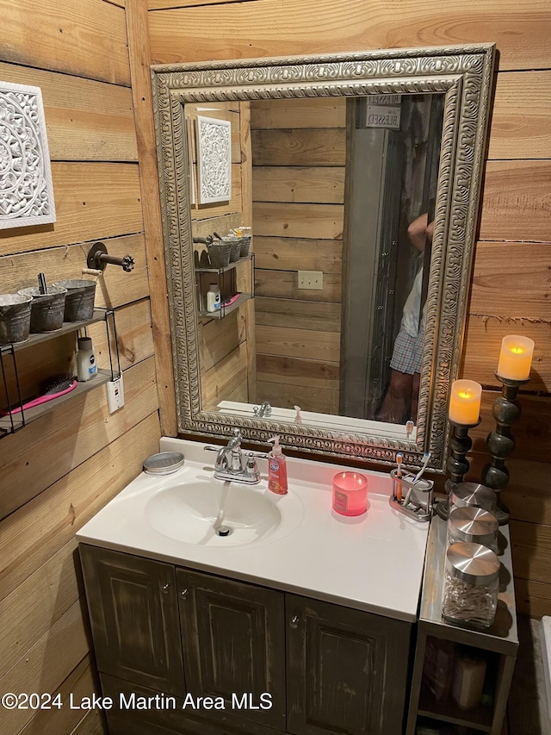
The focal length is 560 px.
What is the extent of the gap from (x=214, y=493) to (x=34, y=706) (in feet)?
2.20

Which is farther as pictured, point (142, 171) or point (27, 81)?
point (142, 171)

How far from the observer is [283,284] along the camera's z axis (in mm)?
1562

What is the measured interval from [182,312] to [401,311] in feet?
2.07

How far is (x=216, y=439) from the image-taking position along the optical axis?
1.75 m

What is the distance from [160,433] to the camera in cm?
179

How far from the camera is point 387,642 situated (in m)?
1.23

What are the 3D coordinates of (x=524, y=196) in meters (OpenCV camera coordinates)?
(0.57, -0.39, 1.28)

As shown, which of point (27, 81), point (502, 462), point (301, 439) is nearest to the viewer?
point (27, 81)

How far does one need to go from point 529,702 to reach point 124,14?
1977mm

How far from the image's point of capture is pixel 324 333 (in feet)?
5.09

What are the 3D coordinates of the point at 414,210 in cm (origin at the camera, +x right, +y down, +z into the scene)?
(34, -38, 137)

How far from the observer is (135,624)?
1.47 m

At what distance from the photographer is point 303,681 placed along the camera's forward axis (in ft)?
4.41

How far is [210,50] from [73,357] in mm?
840

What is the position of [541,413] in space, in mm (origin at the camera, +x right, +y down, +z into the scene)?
(671, 115, 1413)

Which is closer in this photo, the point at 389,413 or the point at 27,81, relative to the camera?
the point at 27,81

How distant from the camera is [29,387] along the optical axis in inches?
48.3

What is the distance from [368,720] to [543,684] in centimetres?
47

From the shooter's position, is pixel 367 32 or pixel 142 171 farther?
pixel 142 171

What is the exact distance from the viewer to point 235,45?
1.39 m

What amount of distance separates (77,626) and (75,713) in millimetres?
247

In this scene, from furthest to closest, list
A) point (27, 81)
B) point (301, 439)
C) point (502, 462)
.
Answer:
point (301, 439)
point (502, 462)
point (27, 81)
